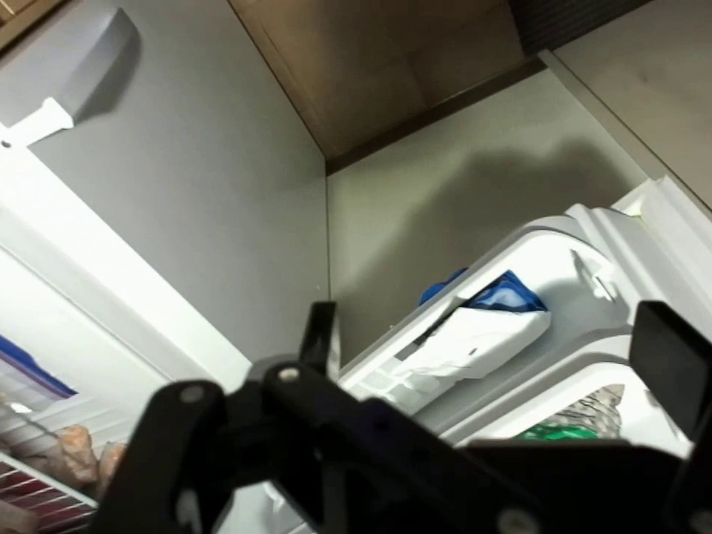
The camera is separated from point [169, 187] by 0.859 m.
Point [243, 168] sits 1.170 m from the camera.
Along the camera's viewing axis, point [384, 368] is 0.690 m out.
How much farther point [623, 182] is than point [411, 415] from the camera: 0.462 m.
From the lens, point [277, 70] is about 1.758 m away.
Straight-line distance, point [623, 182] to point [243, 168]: 0.862 m.
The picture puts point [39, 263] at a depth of 0.678 m.
